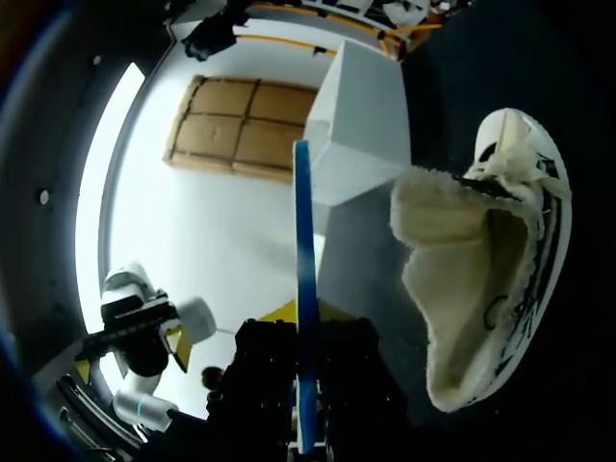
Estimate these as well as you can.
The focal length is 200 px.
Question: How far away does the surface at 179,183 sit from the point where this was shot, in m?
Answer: Around 1.354 metres.

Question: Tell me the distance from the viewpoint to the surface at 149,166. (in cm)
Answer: Around 130.6 centimetres.

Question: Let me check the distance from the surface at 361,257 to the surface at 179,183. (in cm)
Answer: Around 152.0 centimetres.

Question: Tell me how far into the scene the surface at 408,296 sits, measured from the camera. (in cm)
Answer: Around 24.5 centimetres.

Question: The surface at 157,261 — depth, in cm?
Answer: Around 133.6 centimetres.

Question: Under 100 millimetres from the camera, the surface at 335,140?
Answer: No.

